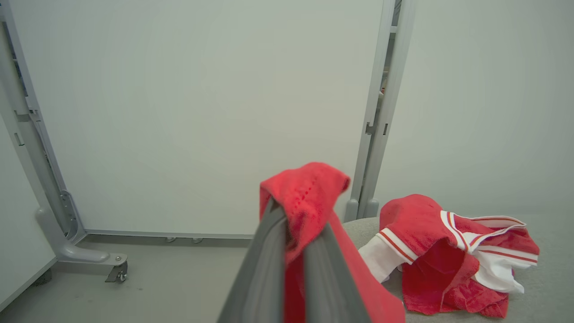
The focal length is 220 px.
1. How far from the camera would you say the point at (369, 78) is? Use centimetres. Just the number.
62.4
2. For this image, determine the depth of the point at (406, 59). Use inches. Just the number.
23.8
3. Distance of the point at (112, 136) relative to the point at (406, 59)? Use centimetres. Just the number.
89.4
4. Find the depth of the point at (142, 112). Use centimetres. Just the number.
63.5
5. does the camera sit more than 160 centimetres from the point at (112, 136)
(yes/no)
no
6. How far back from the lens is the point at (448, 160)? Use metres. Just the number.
0.715
